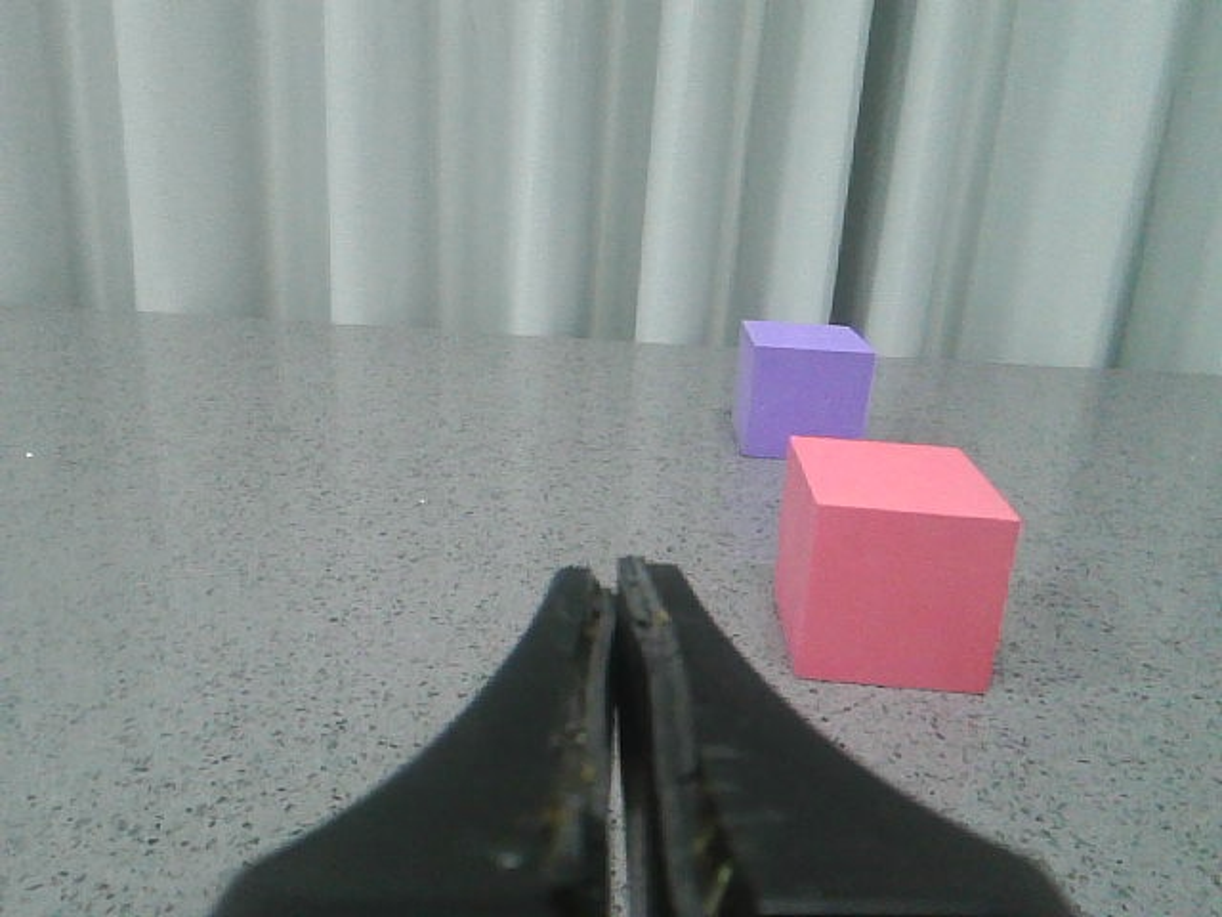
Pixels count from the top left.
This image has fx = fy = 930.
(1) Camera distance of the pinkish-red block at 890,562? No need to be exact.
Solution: About 0.28 metres.
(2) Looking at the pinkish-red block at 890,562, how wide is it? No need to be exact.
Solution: About 0.08 metres.
